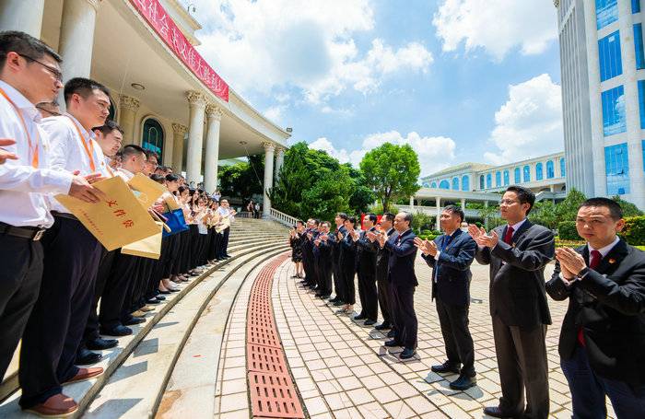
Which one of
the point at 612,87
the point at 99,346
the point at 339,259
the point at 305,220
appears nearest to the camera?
the point at 99,346

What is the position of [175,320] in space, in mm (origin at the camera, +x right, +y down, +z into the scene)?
(-2043, 1537, 3777)

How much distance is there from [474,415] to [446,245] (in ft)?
5.68

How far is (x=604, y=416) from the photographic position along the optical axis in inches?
74.0

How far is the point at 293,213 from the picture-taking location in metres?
21.9

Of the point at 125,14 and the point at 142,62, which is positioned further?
the point at 142,62

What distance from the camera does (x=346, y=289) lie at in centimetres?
572

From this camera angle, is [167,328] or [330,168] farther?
[330,168]

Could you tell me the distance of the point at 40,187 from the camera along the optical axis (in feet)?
4.60

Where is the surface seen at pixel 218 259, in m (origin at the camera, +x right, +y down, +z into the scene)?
(-3.26, 1.57, 8.55)

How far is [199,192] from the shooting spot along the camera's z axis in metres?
7.85

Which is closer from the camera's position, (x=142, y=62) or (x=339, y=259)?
(x=339, y=259)

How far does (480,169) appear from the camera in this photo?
75.4 m

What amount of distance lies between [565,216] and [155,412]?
100ft

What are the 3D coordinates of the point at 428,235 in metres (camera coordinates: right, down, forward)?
(12.56, 3.04, 32.06)

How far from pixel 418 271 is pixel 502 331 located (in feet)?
33.1

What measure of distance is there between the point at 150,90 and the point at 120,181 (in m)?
16.7

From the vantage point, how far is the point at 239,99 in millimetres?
18703

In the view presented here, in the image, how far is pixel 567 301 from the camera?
7.60 m

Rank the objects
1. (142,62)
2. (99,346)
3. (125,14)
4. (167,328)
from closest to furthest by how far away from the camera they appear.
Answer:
(99,346) → (167,328) → (125,14) → (142,62)

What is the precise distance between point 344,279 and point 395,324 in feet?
6.38

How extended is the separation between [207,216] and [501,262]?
6350mm

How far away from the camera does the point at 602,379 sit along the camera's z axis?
185 cm
